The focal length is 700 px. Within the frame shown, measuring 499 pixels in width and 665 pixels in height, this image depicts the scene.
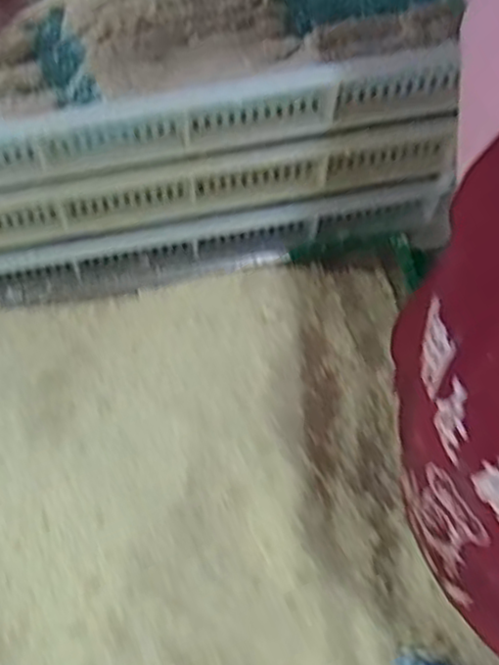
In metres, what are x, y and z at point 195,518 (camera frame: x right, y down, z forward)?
(-0.039, 0.131, 0.479)

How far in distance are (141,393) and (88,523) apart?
0.11 metres

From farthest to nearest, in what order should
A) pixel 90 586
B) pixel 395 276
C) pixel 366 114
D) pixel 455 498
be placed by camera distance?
1. pixel 395 276
2. pixel 366 114
3. pixel 90 586
4. pixel 455 498

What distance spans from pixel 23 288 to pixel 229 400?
19.5 centimetres

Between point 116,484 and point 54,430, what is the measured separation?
0.220 feet

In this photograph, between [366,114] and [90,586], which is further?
[366,114]

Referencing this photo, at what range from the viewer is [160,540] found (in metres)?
0.47

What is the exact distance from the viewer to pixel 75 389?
21.21 inches

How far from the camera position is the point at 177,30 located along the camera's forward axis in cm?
54.7

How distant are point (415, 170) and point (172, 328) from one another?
22.3 centimetres

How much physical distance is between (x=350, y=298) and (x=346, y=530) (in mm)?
206

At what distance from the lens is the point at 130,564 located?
1.519ft

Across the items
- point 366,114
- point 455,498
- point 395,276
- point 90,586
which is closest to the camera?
point 455,498

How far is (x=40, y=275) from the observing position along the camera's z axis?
563mm

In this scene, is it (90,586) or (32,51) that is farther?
(32,51)

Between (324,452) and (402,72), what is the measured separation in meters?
0.27

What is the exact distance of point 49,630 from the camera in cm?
44.9

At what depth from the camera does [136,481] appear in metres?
0.49

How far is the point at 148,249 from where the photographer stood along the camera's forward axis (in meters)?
0.57

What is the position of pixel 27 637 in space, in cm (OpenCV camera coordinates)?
(-15.3, 21.0, 44.8)

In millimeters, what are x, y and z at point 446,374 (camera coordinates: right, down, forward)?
(79, 19, 297)

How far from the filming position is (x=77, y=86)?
1.732 ft
